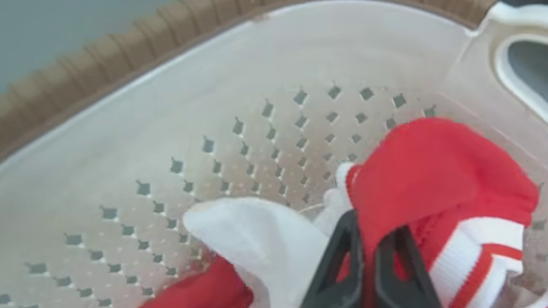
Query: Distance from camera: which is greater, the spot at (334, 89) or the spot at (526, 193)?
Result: I think the spot at (334, 89).
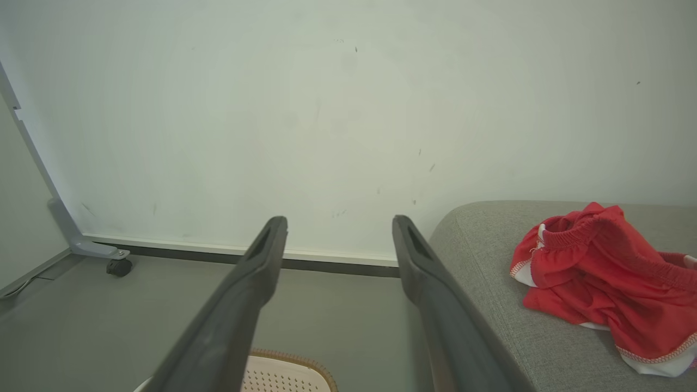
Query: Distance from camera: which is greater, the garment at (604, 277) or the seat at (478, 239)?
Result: I think the seat.
